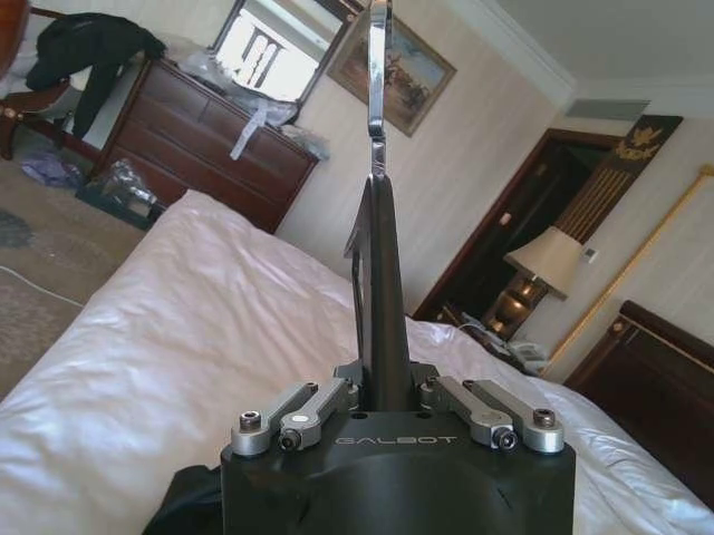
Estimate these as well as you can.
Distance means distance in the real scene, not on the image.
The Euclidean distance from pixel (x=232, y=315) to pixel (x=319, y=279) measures 0.6 meters.
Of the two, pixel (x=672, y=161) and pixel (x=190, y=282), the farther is pixel (x=672, y=161).
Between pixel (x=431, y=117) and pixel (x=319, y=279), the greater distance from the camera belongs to pixel (x=431, y=117).
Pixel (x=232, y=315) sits 0.9 meters from the camera.
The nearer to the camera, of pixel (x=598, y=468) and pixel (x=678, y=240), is pixel (x=598, y=468).
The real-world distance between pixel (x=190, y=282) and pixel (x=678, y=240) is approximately 2.5 meters.
